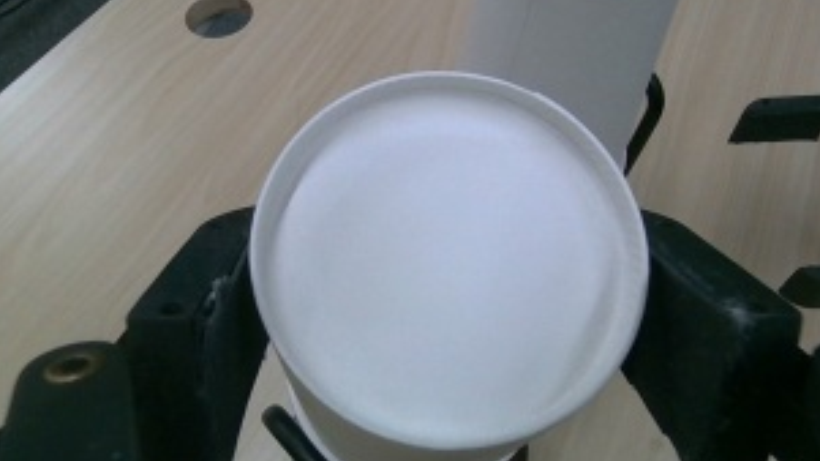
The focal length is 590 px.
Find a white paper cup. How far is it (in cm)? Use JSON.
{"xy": [448, 246], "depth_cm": 8.3}
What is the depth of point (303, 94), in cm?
39.4
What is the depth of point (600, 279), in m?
0.081
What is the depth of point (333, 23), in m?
0.431
